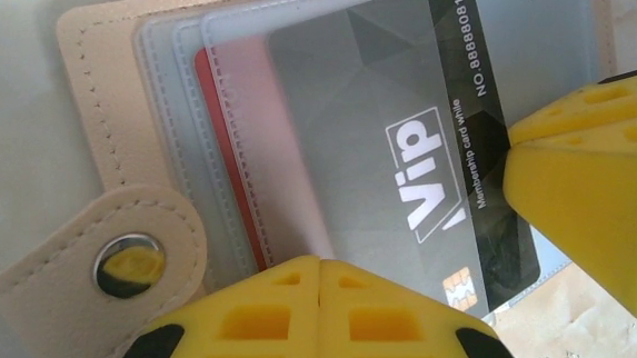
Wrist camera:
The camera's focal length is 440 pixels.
The vertical direction in the picture that takes the flat red card at (x=229, y=151) to the metal stud at (x=129, y=257) is down.
In image terms, the vertical direction the metal stud at (x=129, y=257) must move to reach the dark grey card at (x=412, y=151) is up.
To avoid the dark grey card at (x=412, y=151), the gripper should sidestep left.
Horizontal move in the image needed to bring the flat red card at (x=229, y=151) to the metal stud at (x=129, y=257): left.
